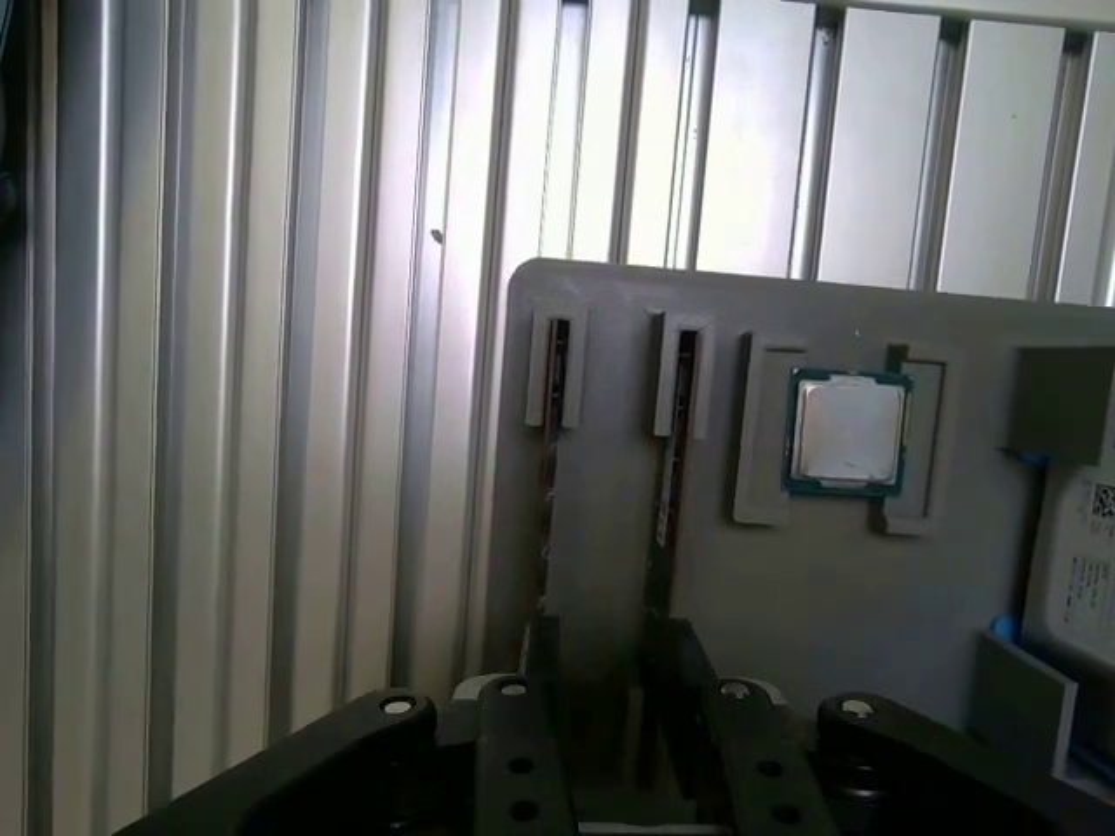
Prompt: Hey, how wide's the square silver processor, in cm?
Response: roughly 3.2 cm

Prompt: Kindly provide the distance between the grey parts tray seen at column 819, row 596 and the square silver processor seen at column 849, row 413. (Unit: cm)
Response: roughly 6.1 cm

